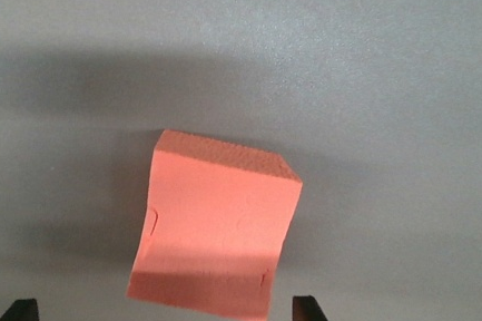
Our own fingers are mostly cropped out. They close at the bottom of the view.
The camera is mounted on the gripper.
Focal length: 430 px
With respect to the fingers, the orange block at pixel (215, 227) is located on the right.
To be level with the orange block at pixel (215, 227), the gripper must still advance 23 millimetres.
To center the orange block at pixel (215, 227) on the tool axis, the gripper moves 20 millimetres right and 24 millimetres up.
